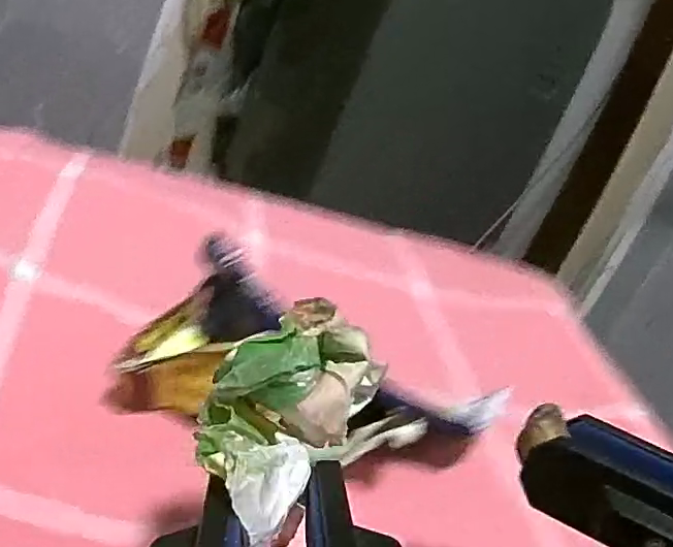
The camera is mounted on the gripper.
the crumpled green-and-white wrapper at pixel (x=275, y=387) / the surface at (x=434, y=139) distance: 44.3 inches
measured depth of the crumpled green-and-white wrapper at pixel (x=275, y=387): 4.7 inches
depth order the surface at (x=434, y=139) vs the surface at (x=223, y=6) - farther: The surface at (x=223, y=6)
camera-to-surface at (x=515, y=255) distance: 47.1 inches
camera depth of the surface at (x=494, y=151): 49.4 inches
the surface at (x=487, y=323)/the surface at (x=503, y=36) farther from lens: The surface at (x=503, y=36)
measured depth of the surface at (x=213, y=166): 65.5 inches
